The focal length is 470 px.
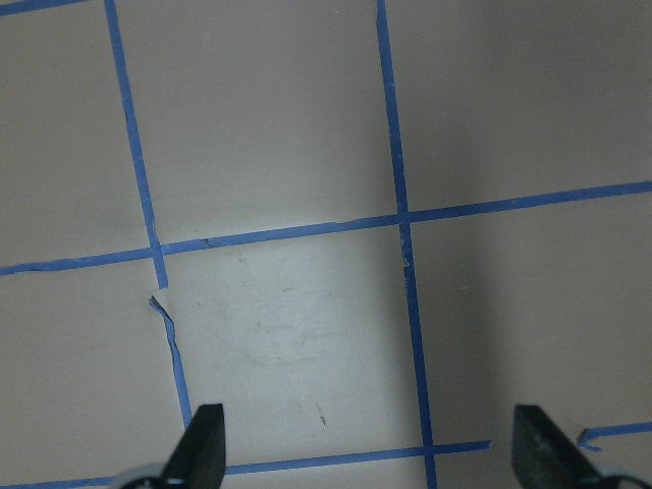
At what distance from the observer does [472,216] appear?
0.446 meters

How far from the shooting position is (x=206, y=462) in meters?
0.124

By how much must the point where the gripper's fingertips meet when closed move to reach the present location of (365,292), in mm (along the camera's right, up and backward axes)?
(23, 12, -302)

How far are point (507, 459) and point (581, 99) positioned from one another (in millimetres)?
358

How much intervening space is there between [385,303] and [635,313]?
240 mm

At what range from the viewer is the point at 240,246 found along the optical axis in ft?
1.510

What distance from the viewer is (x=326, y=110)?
17.20 inches

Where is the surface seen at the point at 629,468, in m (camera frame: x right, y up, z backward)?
(0.305, -0.226, -0.477)

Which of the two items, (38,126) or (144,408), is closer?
(38,126)

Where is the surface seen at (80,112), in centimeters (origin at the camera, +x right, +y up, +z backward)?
(-23.5, 12.7, -44.7)

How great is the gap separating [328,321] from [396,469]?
17.3cm

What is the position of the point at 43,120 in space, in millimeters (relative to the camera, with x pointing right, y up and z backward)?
(-272, 120, -450)

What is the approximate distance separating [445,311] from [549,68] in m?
0.241

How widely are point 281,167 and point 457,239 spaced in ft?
0.594

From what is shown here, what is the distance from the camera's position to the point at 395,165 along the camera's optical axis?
442mm

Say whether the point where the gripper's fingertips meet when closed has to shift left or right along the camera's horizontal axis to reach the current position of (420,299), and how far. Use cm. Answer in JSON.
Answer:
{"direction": "right", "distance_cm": 7.7}

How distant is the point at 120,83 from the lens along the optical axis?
0.441 metres

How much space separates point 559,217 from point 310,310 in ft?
0.829

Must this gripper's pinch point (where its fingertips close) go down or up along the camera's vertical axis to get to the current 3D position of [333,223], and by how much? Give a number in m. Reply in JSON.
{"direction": "up", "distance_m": 0.079}

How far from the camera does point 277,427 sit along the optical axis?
48.7 cm

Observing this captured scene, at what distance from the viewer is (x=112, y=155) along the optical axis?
0.452 meters

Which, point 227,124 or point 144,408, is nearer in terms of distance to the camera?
point 227,124

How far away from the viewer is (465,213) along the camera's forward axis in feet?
1.463

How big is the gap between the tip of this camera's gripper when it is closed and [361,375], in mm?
324

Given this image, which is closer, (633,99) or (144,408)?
(633,99)
